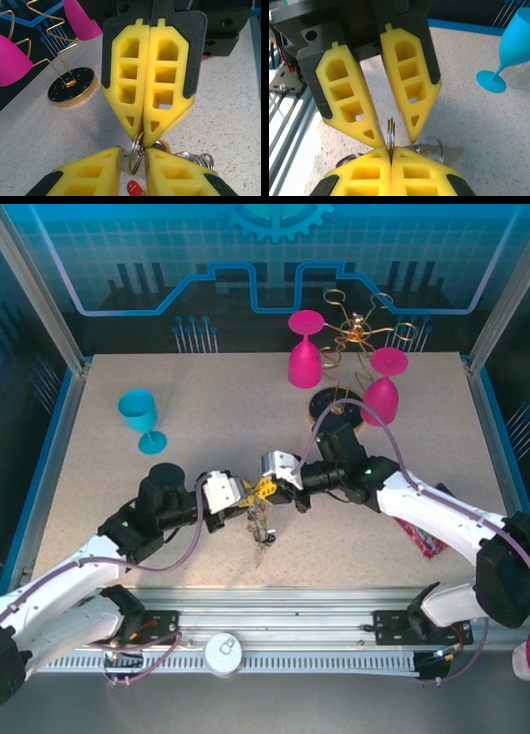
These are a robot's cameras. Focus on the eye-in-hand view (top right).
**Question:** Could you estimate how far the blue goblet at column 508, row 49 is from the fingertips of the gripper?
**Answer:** 14.0 inches

